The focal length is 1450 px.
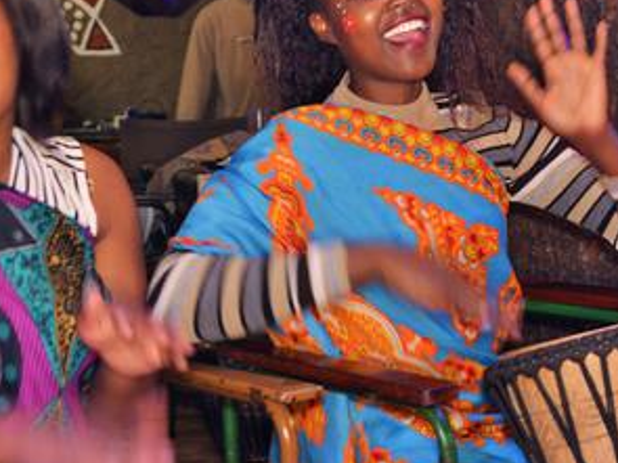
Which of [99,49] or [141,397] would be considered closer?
[141,397]

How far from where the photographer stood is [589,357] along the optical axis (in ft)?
7.34

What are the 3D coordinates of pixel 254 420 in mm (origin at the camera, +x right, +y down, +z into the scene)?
(-111, 388, 3021)

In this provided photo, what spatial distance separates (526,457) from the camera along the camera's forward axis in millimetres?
2381

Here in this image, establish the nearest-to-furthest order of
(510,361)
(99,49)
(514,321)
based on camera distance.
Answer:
(510,361) < (514,321) < (99,49)

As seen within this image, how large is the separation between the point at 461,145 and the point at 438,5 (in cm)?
27

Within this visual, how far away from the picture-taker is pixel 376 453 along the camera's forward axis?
249cm

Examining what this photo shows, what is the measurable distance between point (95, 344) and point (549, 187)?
1.00 m

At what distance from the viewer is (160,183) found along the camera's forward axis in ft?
20.2

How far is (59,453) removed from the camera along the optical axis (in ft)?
6.81

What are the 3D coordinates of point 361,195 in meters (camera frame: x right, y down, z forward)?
(0.09, -0.06, 2.60)

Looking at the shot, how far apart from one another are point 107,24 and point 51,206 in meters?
13.1

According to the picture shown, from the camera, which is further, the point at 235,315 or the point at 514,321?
the point at 514,321

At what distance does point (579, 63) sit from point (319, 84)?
0.51m

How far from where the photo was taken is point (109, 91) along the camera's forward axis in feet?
49.9

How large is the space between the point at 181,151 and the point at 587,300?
4428 millimetres

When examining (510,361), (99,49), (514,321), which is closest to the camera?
(510,361)

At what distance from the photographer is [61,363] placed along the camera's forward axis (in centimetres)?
228

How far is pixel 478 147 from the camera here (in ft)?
9.20

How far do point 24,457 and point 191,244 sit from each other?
22.0 inches

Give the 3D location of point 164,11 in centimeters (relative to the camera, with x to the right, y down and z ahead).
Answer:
(-148, -227, 1504)

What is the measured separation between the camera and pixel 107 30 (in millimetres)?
15069
